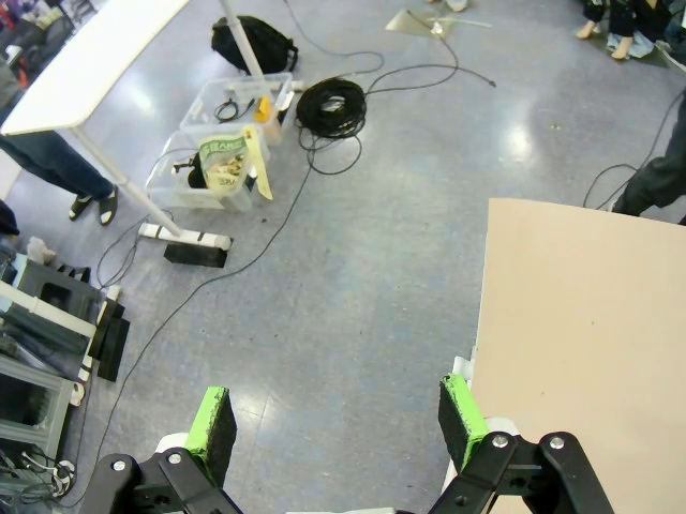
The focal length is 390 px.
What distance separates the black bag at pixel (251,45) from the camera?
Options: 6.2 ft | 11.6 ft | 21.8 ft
6.2 ft
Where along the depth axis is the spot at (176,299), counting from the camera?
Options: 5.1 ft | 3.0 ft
5.1 ft
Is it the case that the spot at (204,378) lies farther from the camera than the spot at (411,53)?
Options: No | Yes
No
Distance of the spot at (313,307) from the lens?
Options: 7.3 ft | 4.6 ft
4.6 ft
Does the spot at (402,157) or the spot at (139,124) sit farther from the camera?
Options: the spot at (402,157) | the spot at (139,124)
the spot at (139,124)
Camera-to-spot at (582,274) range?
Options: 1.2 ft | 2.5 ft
1.2 ft
